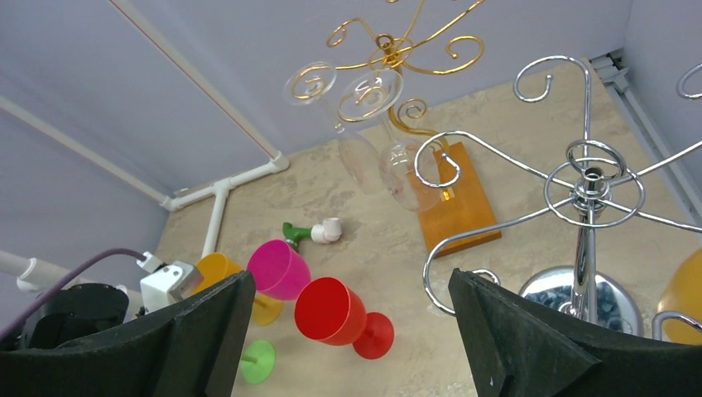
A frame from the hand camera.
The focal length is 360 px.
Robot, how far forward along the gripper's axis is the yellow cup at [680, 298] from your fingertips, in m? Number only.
0.045
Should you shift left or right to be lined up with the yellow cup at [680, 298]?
right
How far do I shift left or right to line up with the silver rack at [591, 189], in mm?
151 right
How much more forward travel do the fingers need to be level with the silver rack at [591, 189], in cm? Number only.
7.9
